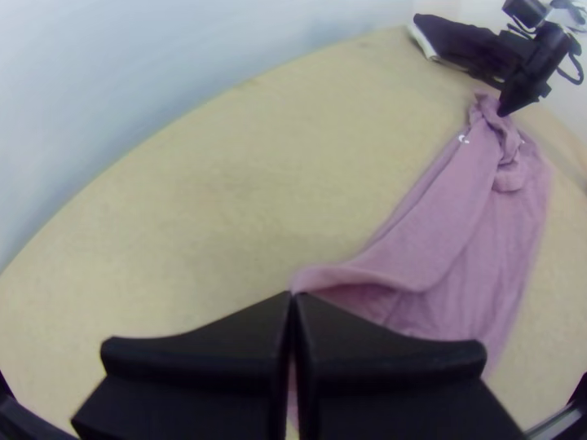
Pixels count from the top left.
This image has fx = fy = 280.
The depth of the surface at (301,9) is 47 cm.
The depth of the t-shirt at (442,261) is 26 cm.
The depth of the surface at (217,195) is 31 cm.
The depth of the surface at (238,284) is 25 cm.
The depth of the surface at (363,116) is 38 cm.
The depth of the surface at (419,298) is 24 cm.
